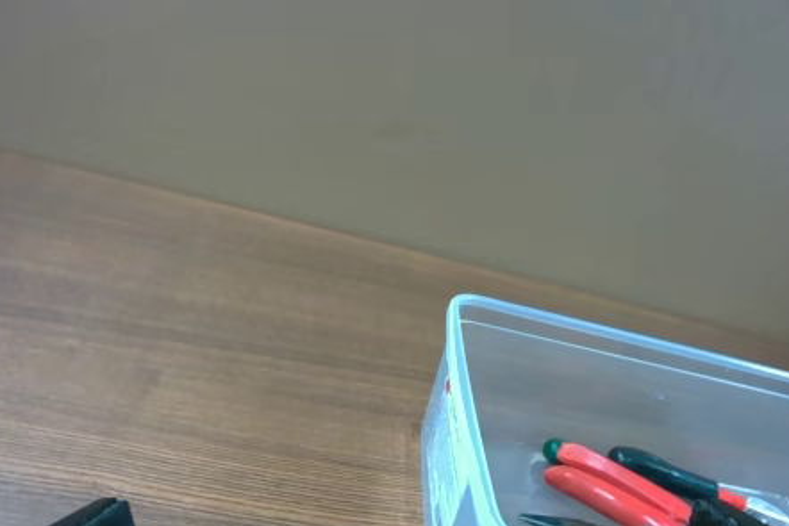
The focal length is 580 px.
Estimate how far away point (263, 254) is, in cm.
52.3
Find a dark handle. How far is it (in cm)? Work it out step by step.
Pixel: (682, 482)
Opposite edges: (610, 451), (717, 496)
Span in pixels = sqrt((717 - 610)^2 + (496 - 451)^2) = 116 px
True span ≈ 7.3 cm
Depth = focal length * true span / span in pixels = 580 * 7.3 / 116 = 36.5 cm
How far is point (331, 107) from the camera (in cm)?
54.8
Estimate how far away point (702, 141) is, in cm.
57.5
